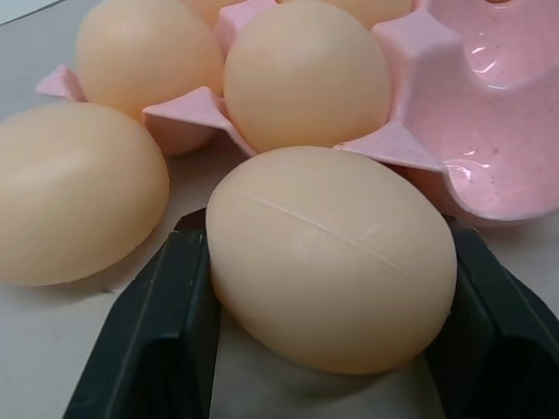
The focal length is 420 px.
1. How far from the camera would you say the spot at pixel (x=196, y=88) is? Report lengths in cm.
9.7
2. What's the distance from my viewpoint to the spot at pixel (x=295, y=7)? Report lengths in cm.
9.0
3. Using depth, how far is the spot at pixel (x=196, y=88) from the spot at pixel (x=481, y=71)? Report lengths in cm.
9.3
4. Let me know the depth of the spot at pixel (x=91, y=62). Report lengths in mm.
95
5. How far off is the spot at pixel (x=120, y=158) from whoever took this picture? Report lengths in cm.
8.1
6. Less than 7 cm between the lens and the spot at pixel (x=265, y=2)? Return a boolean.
false
